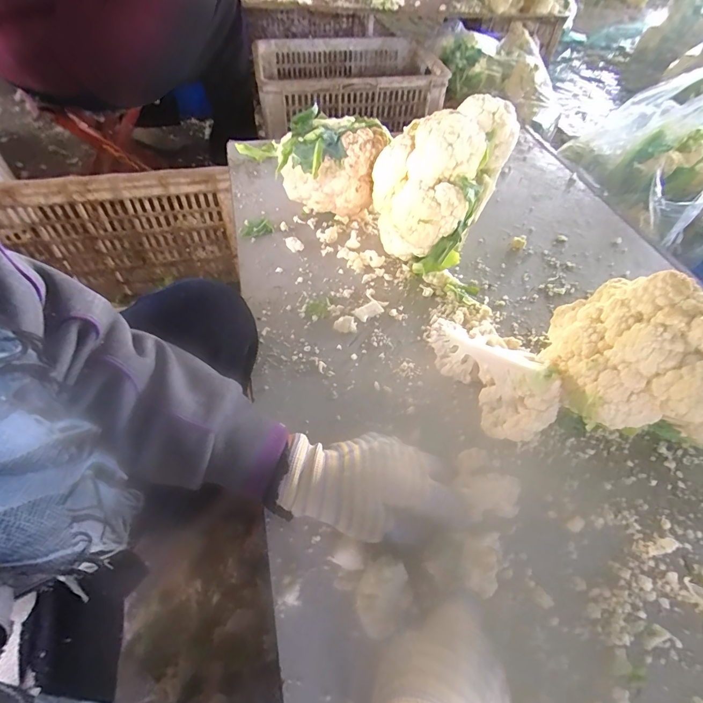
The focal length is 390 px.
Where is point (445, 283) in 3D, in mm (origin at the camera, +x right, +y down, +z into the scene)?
(117, -85, 484)

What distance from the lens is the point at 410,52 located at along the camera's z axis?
1276 mm

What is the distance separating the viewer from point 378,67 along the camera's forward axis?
129.5 cm

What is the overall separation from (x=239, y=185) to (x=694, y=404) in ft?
2.018

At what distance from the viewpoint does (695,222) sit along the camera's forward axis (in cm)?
69.0

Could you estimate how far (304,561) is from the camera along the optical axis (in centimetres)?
29.7

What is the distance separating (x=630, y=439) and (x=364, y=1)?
1424 millimetres

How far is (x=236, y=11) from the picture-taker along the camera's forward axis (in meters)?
0.957

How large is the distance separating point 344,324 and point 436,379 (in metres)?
0.118

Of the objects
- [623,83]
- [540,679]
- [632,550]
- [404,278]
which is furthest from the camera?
[623,83]

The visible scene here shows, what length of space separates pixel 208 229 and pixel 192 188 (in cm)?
9.0

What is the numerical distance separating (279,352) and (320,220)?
0.791ft

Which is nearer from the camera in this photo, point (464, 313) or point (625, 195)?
point (464, 313)

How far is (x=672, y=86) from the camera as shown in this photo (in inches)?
31.15

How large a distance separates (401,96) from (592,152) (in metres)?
0.513

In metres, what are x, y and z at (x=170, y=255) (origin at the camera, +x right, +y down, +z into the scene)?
(-0.376, -0.201, 0.804)

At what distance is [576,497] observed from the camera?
336mm

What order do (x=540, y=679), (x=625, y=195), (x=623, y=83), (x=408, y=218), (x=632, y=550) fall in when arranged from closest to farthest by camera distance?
(x=540, y=679), (x=632, y=550), (x=408, y=218), (x=625, y=195), (x=623, y=83)

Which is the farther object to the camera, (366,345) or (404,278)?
(404,278)

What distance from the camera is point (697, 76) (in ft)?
2.482

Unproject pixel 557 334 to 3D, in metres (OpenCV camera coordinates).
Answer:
(0.208, -0.018, 0.389)

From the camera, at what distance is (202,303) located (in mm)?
350

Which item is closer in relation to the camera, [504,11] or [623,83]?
[504,11]
